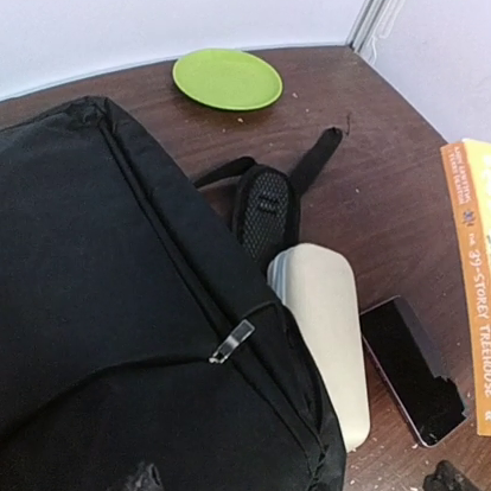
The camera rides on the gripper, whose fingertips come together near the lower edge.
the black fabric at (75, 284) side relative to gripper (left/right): left
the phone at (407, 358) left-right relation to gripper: right
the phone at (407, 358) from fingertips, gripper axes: right: 11.1 cm; down: 13.7 cm; forward: 24.6 cm
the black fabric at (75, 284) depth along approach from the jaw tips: 14.8 cm
